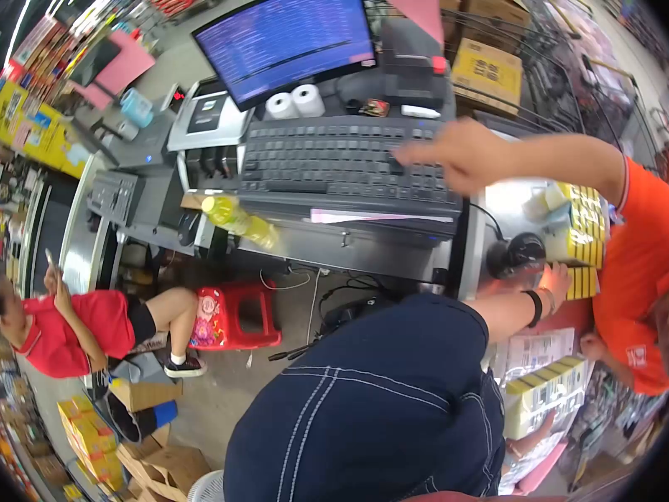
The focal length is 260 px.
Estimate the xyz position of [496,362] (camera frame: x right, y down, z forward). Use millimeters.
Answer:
(402, 279, 499)

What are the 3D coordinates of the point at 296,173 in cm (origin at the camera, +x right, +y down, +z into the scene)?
(-6.5, -13.2, 42.1)

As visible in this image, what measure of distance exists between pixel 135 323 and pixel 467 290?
1.777 m

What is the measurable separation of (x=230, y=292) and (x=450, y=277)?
1090 mm

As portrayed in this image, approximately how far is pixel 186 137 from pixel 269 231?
333 millimetres

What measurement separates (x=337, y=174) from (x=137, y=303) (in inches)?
61.44

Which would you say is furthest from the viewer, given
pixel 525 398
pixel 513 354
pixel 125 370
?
pixel 125 370

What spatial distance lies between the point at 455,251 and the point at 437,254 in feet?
0.232

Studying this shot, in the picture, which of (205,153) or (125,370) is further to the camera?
(125,370)

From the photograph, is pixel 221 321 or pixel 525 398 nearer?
pixel 525 398

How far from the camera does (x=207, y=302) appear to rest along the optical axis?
40.66 inches

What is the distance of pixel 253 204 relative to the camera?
468 millimetres

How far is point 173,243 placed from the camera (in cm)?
67.6

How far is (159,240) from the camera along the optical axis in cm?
67.4

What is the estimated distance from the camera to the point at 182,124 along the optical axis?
51.0 centimetres

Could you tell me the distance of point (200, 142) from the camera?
50.2cm

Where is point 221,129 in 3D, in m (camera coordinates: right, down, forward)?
(-0.250, -0.269, 0.488)

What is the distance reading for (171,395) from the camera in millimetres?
1374

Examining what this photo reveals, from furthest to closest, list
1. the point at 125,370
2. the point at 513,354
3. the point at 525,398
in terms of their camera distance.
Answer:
1. the point at 125,370
2. the point at 513,354
3. the point at 525,398

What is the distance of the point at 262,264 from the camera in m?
1.317

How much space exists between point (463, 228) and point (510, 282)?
0.194 meters

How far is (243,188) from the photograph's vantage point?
1.434 ft
